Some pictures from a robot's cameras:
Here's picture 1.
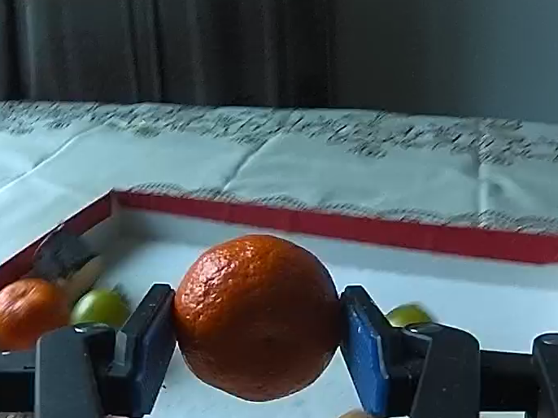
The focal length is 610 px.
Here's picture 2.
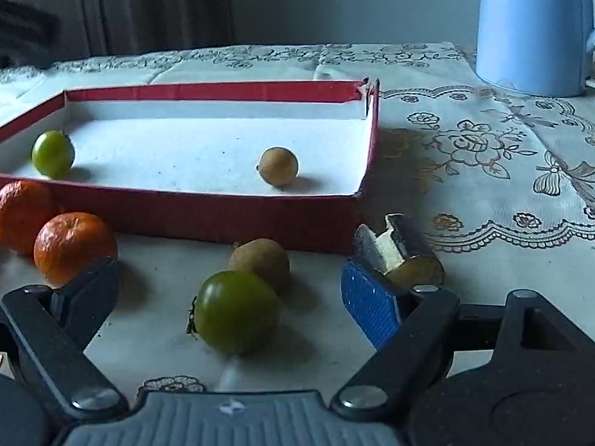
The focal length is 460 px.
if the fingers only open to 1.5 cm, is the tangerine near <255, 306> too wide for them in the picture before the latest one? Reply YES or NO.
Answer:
YES
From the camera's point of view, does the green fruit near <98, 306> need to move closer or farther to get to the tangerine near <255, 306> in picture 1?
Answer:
closer
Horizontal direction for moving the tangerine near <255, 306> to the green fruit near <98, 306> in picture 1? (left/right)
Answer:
left
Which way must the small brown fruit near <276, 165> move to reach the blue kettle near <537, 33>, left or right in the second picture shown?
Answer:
right
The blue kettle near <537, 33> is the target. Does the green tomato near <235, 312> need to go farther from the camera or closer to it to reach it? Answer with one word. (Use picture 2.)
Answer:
farther
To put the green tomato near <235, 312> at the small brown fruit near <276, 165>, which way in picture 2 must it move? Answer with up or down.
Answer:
up
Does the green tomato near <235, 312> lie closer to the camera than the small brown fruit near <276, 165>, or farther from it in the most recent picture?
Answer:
closer
